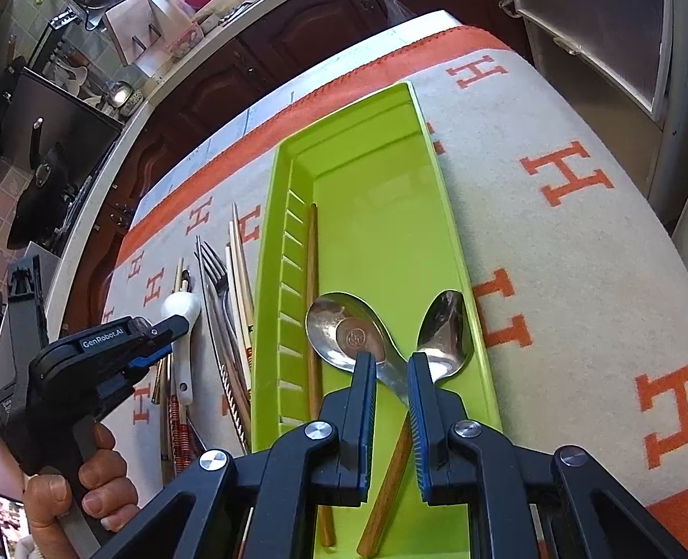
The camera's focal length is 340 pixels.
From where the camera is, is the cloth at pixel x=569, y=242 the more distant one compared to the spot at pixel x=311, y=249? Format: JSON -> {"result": false}
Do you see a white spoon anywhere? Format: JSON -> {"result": true}
